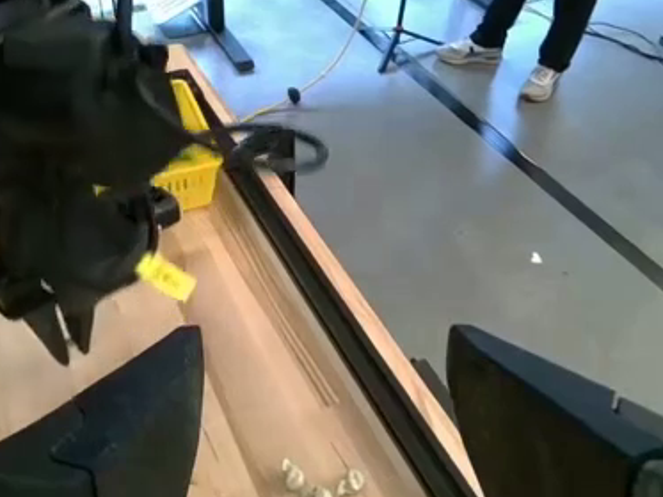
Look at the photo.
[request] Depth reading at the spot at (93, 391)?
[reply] 74mm or so.
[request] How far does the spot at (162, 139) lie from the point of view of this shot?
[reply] Estimated at 257mm.
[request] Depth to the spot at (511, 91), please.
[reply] Close to 2401mm.
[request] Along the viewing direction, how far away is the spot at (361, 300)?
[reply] The spot at (361, 300) sits about 459mm away.
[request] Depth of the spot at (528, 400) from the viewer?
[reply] It's roughly 80mm from the lens.
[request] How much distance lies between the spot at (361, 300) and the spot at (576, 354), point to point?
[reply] About 1207mm.
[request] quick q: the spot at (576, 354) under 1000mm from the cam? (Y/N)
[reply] N
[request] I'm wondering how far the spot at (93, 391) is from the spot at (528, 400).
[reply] Around 58mm.
